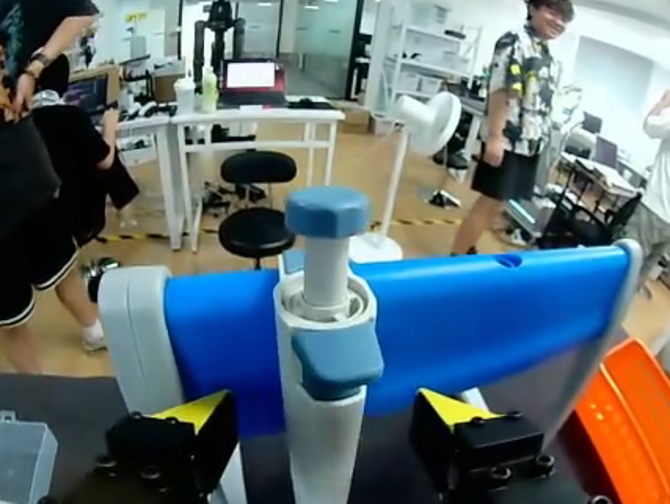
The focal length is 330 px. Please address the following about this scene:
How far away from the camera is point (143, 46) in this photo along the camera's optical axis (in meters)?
3.443

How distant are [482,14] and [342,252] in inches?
208.41

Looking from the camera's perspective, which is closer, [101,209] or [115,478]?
[115,478]

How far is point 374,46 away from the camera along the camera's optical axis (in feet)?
13.185

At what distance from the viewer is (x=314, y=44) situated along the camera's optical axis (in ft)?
15.636

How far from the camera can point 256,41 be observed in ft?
14.782

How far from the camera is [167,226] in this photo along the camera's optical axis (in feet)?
6.167

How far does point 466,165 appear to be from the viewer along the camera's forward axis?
2.414 metres

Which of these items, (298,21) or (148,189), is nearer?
(148,189)

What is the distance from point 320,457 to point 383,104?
15.471ft

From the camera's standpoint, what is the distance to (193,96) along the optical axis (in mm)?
1302

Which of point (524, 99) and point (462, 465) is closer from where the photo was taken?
point (462, 465)

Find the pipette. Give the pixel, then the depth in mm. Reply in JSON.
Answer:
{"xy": [322, 350], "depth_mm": 72}

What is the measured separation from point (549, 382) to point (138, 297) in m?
0.509

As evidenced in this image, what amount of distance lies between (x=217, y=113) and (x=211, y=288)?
4.922 ft

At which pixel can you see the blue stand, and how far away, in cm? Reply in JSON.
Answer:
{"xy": [495, 310], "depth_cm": 13.0}

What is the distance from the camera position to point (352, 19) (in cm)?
458.8

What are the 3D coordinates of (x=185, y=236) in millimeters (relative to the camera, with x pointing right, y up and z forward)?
(-884, 101, 1846)

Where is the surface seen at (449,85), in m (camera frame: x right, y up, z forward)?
(1.558, 2.262, 3.930)
